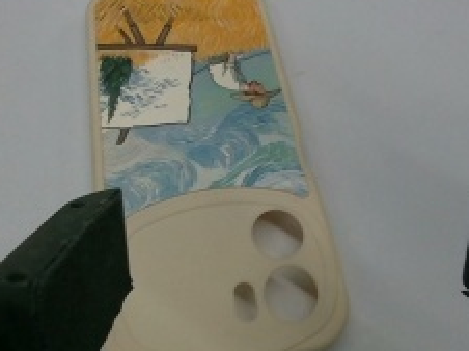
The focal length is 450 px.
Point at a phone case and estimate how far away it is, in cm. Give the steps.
Location: (214, 194)
Opposite edges: (96, 188), (312, 173)
Apparent span = √((312 − 96)² + (188 − 173)²) = 217 px
Actual span ≈ 8.1 cm
Distance = focal length × actual span ÷ apparent span = 450 × 8.1 ÷ 217 = 16.8 cm
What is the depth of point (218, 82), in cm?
18.7
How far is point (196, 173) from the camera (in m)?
0.17
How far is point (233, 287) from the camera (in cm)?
15.2
